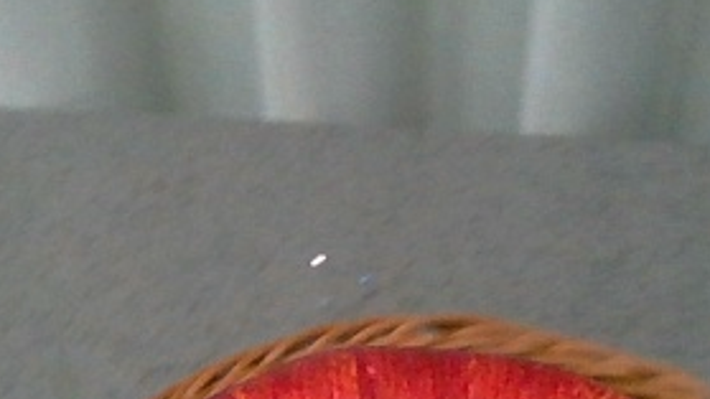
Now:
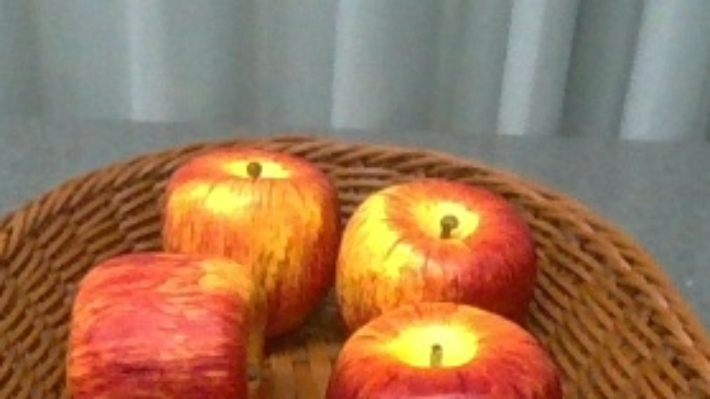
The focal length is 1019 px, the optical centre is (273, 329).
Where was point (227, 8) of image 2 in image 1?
out of view
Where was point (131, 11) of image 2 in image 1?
out of view
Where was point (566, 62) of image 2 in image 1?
out of view
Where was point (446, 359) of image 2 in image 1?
out of view
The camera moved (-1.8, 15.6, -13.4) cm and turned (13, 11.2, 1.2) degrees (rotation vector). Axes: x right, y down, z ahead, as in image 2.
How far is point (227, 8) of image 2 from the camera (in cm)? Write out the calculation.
In image 1: out of view, so can't triangulate
Depth by eye ≈ 66.3 cm
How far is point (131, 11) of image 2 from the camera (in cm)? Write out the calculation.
In image 1: out of view, so can't triangulate
Depth by eye ≈ 64.3 cm
